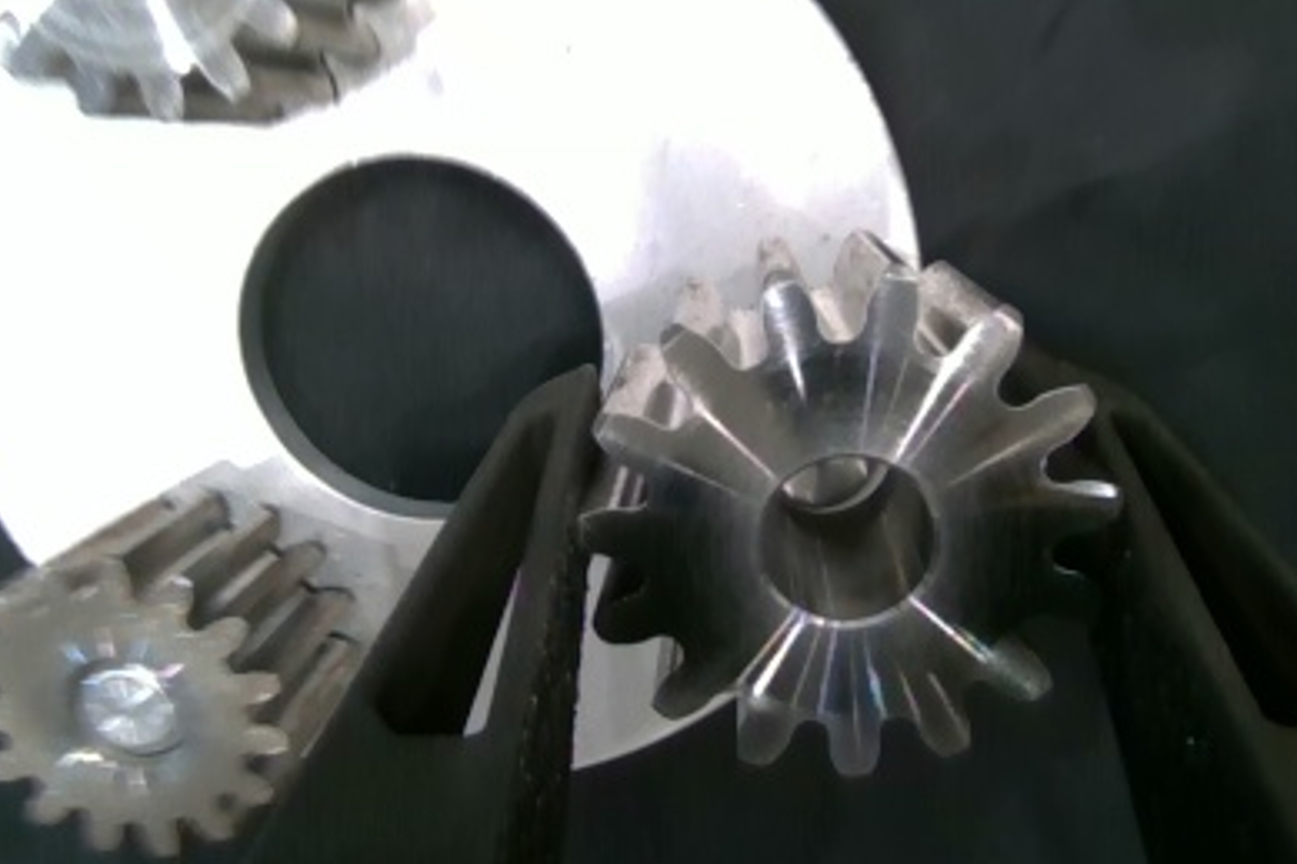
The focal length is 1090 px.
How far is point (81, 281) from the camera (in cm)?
14.6
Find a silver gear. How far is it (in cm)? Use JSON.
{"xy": [161, 655], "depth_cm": 13.3}
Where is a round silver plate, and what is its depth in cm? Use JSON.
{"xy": [628, 71], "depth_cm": 13.6}
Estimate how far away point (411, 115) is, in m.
0.138
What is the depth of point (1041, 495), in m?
0.096
